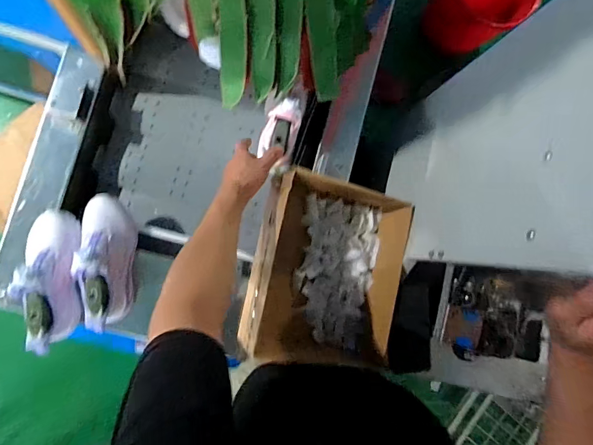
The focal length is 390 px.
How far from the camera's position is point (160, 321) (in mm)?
414

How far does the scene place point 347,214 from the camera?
0.779 metres

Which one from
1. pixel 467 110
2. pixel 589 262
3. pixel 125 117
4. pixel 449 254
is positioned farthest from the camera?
pixel 125 117

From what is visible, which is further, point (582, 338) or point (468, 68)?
point (468, 68)

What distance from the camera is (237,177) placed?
611 millimetres

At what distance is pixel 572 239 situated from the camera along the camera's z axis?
14.17 inches

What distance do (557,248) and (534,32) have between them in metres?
0.325

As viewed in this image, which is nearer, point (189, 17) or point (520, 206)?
point (520, 206)

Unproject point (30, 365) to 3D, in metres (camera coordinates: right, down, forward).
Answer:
(-0.944, 0.506, 1.368)

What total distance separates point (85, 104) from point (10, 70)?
0.951m

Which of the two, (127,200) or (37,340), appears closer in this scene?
(37,340)

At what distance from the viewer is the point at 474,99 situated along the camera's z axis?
0.608 meters

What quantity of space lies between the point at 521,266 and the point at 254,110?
591mm

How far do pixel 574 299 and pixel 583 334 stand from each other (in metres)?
0.035

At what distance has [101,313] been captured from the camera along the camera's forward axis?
632 mm

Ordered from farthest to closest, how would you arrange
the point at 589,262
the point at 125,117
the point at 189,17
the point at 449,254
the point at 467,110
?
1. the point at 125,117
2. the point at 189,17
3. the point at 467,110
4. the point at 449,254
5. the point at 589,262

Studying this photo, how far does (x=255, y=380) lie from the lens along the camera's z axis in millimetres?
613

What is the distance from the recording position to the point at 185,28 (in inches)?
29.26

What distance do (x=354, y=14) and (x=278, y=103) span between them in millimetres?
221

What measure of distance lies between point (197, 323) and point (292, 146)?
0.439 meters

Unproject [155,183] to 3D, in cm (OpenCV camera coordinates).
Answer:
(-29.5, -8.2, 80.6)

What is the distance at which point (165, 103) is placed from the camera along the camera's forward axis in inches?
32.10

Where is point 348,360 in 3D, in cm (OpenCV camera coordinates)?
(10.2, 27.2, 75.9)
